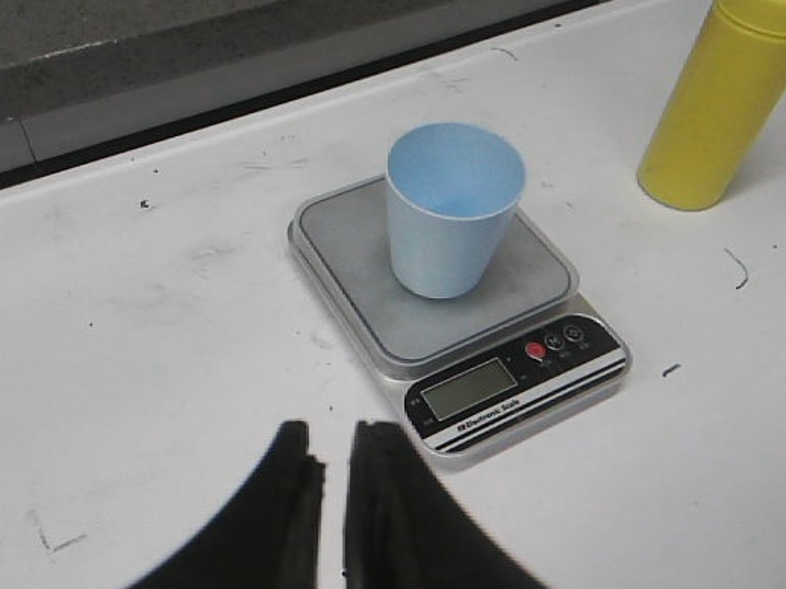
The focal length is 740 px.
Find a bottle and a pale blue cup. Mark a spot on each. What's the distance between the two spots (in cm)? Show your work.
Bottle: pixel (762, 23), depth ≈ 43.3 cm
Pale blue cup: pixel (456, 174), depth ≈ 43.5 cm
Gap across the image ≈ 19.7 cm
Depth gap = 43.5 - 43.3 = 0.2 cm
Straight-line distance = √(gap across the image² + depth gap²) = √(19.7² + 0.2²) = 19.7 cm
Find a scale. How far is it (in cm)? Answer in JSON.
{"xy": [492, 364], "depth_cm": 43.7}
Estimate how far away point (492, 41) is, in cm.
68.2
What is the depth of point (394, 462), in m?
0.10
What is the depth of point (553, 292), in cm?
45.4
